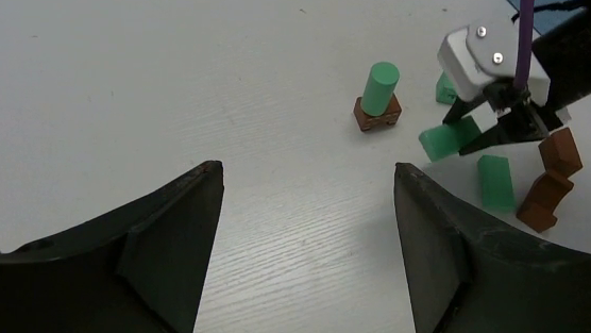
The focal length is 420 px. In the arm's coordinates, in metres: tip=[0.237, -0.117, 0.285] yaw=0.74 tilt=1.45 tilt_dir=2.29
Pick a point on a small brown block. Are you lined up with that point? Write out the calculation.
Small brown block: at (559, 152)
Spot straight below the gripper: (279, 303)
Error right in the image ≈ 0.299 m
Error up in the image ≈ 0.154 m
Image right, in the arm's axes = (cos(yaw), sin(yaw)) = (cos(0.74), sin(0.74)) = (0.738, 0.674)
Image up, in the arm's axes = (-sin(yaw), cos(yaw)) = (-0.674, 0.738)
Move = error right × image right + error up × image up = 0.299 × (0.738, 0.674) + 0.154 × (-0.674, 0.738) = (0.117, 0.315) m
New position = tip + move = (0.237, -0.117) + (0.117, 0.315) = (0.354, 0.198) m
Length of the move = √(0.117² + 0.315²) = 0.336 m
Lined up (within 0.02 m)? 0.336 ≥ 0.02, so no
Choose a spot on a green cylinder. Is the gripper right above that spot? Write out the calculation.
Green cylinder: at (385, 75)
Spot straight below the gripper: (279, 303)
Error right in the image ≈ 0.090 m
Error up in the image ≈ 0.198 m
Image right, in the arm's axes = (cos(yaw), sin(yaw)) = (cos(0.74), sin(0.74)) = (0.738, 0.674)
Image up, in the arm's axes = (-sin(yaw), cos(yaw)) = (-0.674, 0.738)
Move = error right × image right + error up × image up = 0.090 × (0.738, 0.674) + 0.198 × (-0.674, 0.738) = (-0.067, 0.207) m
New position = tip + move = (0.237, -0.117) + (-0.067, 0.207) = (0.170, 0.090) m
Length of the move = √((-0.067)² + 0.207²) = 0.218 m
Lined up (within 0.02 m)? 0.218 ≥ 0.02, so no
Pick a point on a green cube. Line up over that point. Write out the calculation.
Green cube: at (497, 199)
Spot straight below the gripper: (279, 303)
Error right in the image ≈ 0.224 m
Error up in the image ≈ 0.103 m
Image right, in the arm's axes = (cos(yaw), sin(yaw)) = (cos(0.74), sin(0.74)) = (0.738, 0.674)
Image up, in the arm's axes = (-sin(yaw), cos(yaw)) = (-0.674, 0.738)
Move = error right × image right + error up × image up = 0.224 × (0.738, 0.674) + 0.103 × (-0.674, 0.738) = (0.096, 0.227) m
New position = tip + move = (0.237, -0.117) + (0.096, 0.227) = (0.333, 0.110) m
Length of the move = √(0.096² + 0.227²) = 0.246 m
Lined up to begin with (within 0.02 m)? 0.246 ≥ 0.02, so no
